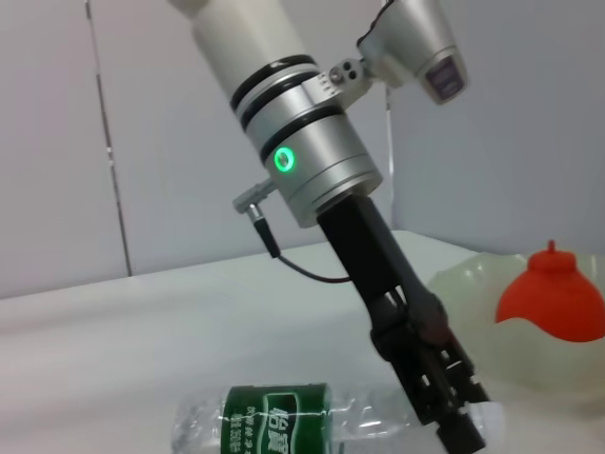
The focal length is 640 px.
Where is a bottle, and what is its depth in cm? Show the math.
Location: (315, 448)
Opposite edges: (173, 447), (503, 439)
Apparent span = √((503 - 173)² + (447 - 439)²) = 330 px
Real span ≈ 17.7 cm
Distance = focal length · real span / apparent span = 640 · 17.7 / 330 = 34.3 cm
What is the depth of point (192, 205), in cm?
88.3
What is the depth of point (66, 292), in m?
0.807
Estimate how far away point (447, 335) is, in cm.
33.9
